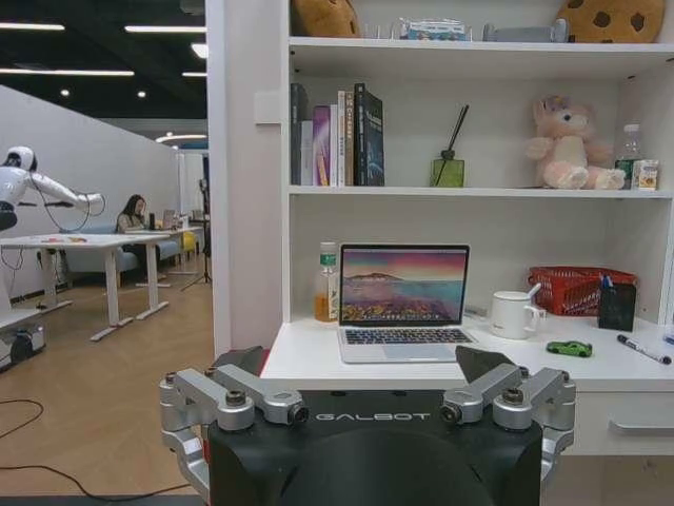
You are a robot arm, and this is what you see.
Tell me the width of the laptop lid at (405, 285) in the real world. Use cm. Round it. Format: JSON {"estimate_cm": 19}
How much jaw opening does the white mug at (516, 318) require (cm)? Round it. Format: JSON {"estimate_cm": 10}
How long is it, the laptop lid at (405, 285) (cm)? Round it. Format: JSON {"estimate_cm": 28}
